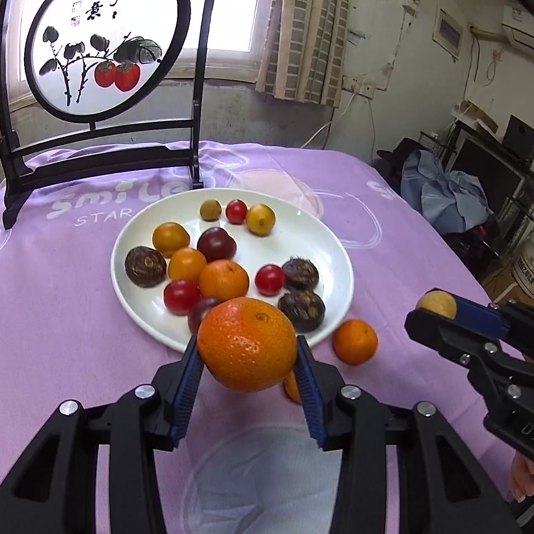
### Estimate the distance from the camera to the red tomato @ (270, 276).
A: 37 centimeters B: 25 centimeters
B: 25 centimeters

### Which is more close to camera, the purple cloth @ (26, 327) or the white plate @ (298, 233)?
A: the white plate B: the purple cloth
B: the purple cloth

### Is the red tomato @ (270, 276) more than 1.4 centimeters in width?
A: Yes B: No
A: Yes

